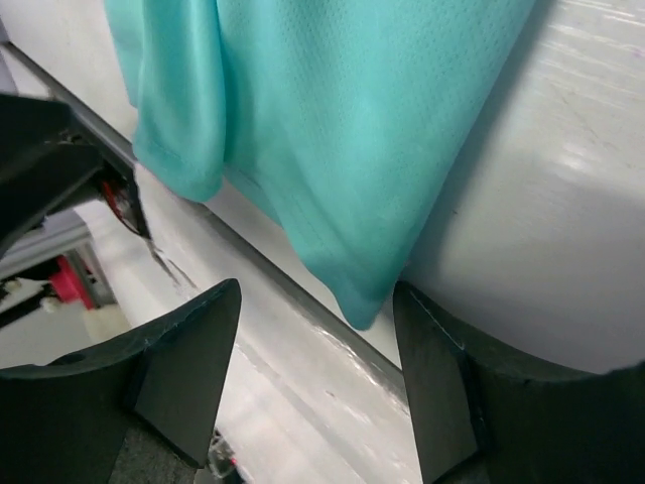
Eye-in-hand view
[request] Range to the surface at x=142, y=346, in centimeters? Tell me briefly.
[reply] The camera is separated from the surface at x=142, y=346 by 8.4 cm.
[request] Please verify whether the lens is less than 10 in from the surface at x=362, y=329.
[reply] yes
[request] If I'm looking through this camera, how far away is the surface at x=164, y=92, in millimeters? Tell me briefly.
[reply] The surface at x=164, y=92 lies at roughly 162 mm from the camera.
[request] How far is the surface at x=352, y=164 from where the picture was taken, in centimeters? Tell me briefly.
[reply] From the viewpoint of this photo, the surface at x=352, y=164 is 12.8 cm away.
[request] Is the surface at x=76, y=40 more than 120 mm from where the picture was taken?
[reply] yes
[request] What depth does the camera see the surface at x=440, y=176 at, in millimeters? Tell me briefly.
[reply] The range from the camera to the surface at x=440, y=176 is 109 mm.
